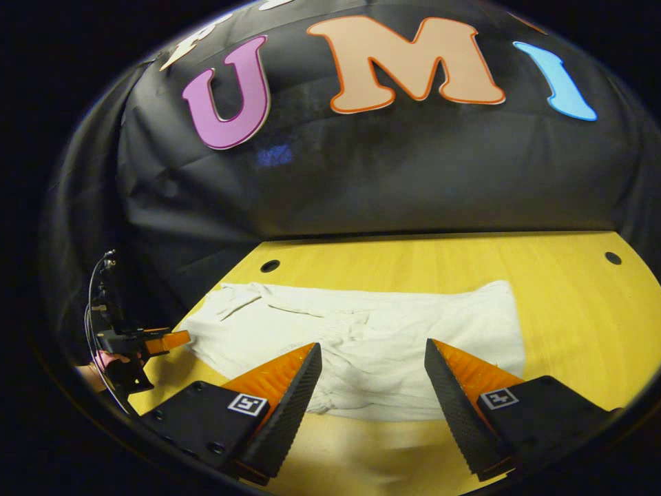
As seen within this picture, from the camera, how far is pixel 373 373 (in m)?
0.260

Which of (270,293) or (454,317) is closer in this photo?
(454,317)

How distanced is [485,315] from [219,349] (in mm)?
521

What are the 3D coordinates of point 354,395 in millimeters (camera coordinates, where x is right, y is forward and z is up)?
(22, 240, -229)

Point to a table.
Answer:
[582, 310]

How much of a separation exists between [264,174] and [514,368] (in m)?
0.695

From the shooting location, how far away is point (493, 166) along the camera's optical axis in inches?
13.41

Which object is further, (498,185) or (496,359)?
(498,185)

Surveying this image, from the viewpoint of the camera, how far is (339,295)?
0.427m

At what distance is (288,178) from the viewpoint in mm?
524

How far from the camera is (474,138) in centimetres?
31.6

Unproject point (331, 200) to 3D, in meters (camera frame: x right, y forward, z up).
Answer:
(0.000, 0.545, 0.137)

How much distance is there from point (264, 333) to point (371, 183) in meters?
0.424

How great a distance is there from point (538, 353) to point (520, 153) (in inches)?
17.46

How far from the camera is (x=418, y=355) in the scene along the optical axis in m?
0.269

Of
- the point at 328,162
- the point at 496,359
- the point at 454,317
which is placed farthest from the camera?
the point at 328,162

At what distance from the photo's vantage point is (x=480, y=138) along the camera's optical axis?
1.013 feet

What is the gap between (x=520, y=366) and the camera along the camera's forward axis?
0.178 m
